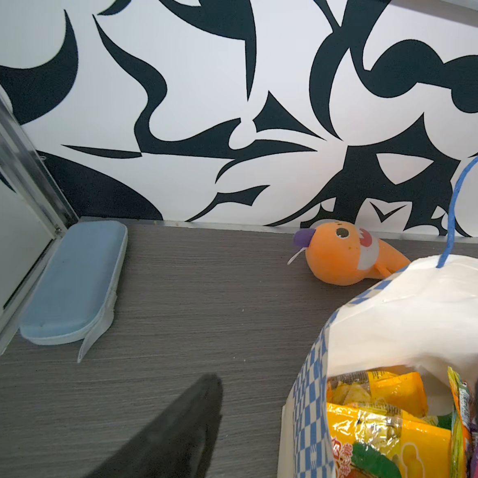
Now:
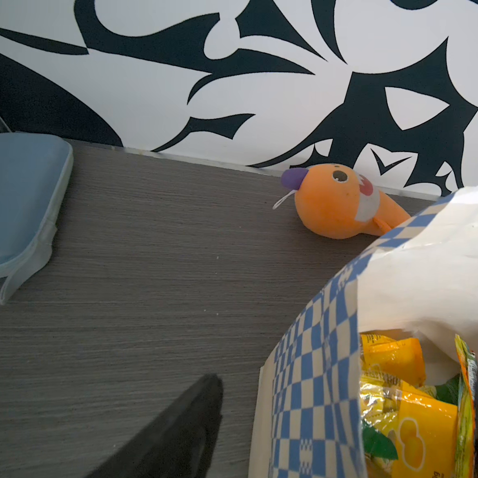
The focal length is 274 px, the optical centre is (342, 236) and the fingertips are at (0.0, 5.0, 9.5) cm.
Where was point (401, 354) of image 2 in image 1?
[403, 388]
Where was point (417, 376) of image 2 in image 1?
[420, 407]
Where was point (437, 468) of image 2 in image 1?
out of view
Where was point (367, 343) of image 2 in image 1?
[373, 379]
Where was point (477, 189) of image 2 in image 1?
[430, 260]
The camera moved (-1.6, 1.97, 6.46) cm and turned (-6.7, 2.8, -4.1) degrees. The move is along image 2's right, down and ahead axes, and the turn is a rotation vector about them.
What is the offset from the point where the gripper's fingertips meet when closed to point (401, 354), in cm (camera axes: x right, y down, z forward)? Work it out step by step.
Match in image 1: (403, 388)
Lens distortion: small
With the camera's turn undone = (403, 388) rotated by (6.7, -2.8, 4.1) degrees = (377, 351)
Shift in x = 377 − 401 = -24 px
Pixels from centre = 377 − 342 = 35 px
Depth = (focal length × move right − pixels from centre × move ahead) / shift = (274 × (-1.6) − 35 × 6.46) / (-24) = (-438.4 − 226.1) / (-24) = -664.5 / (-24) = 27.7 cm
Right of the camera ≈ 5.9 cm
Down from the camera ≈ 11.2 cm
From the fingertips = (right, down, depth) − fingertips = (5.9, 11.2, 27.7) − (0.0, 5.0, 9.5) = (5.9, 6.2, 18.2) cm
Would closing now pinch that exact spot? no
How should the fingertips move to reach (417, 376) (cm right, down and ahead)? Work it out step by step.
Match in image 1: (420, 407)
Lens distortion: small
With the camera's turn undone = (420, 407) rotated by (6.7, -2.8, 4.1) degrees = (391, 368)
Shift in x = 391 − 417 = -26 px
Pixels from centre = 391 − 342 = 49 px
Depth = (focal length × move right − pixels from centre × move ahead) / shift = (274 × (-1.6) − 49 × 6.46) / (-26) = (-438.4 − 316.54) / (-26) = -754.94 / (-26) = 29.0 cm
Right of the camera ≈ 8.0 cm
Down from the camera ≈ 13.9 cm
From the fingertips = (right, down, depth) − fingertips = (8.0, 13.9, 29.0) − (0.0, 5.0, 9.5) = (8.0, 8.9, 19.5) cm
Would closing now pinch that exact spot? no
